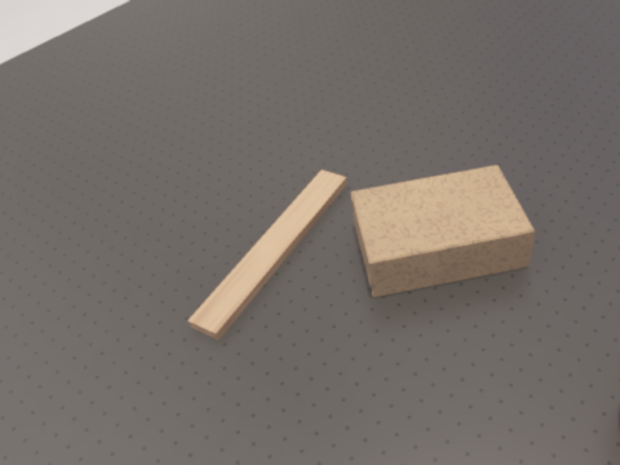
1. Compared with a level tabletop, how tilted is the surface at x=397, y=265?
about 89 deg
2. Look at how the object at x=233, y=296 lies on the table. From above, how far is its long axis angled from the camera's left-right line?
about 58 deg
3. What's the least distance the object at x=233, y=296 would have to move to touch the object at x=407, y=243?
about 0.8in
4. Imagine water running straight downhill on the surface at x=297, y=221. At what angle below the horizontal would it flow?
about 1 deg
